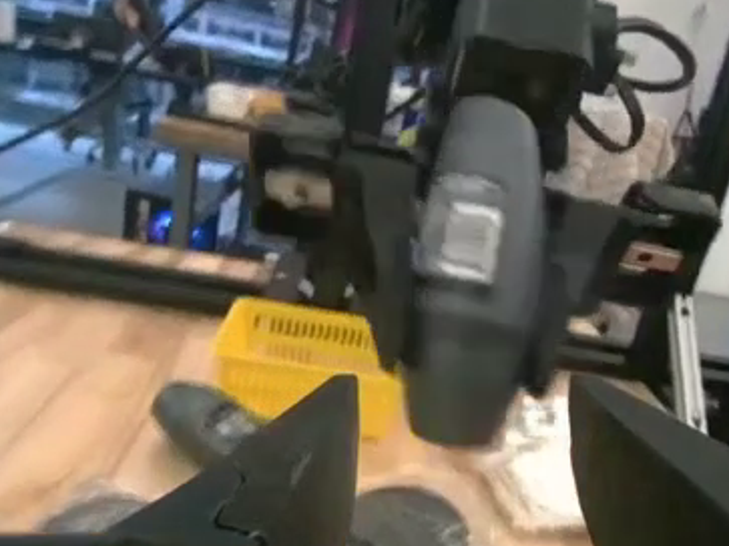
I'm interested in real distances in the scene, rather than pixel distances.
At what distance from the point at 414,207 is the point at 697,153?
0.520m

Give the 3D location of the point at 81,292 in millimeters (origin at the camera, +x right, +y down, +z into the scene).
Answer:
(-280, 19, 668)

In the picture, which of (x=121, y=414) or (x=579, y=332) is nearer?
(x=121, y=414)

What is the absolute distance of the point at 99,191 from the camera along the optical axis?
12.967ft

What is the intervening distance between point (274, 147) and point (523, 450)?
1.069 ft

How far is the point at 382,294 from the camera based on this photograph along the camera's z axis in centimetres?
21.7

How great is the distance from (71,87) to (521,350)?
4358 mm

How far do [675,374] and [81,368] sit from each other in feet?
1.818

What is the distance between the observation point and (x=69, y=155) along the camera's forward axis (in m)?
4.285

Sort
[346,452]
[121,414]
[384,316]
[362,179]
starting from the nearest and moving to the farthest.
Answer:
[346,452], [384,316], [362,179], [121,414]

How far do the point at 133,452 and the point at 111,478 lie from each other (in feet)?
0.097

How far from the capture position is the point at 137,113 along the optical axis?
390.9 cm

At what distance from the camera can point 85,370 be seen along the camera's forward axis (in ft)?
1.752

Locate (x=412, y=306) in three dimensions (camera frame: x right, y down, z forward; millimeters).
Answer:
(15, 10, 204)

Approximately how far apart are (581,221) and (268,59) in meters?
3.832

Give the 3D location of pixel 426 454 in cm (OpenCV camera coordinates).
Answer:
(4.9, 14.1, 49.8)

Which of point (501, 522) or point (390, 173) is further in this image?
point (501, 522)

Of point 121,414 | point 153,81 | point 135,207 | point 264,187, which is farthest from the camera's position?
point 153,81

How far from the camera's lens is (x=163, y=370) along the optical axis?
1.822 ft

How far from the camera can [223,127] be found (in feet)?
6.580

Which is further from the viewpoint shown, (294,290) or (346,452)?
(294,290)

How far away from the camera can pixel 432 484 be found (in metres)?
0.461

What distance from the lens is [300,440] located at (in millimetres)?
78
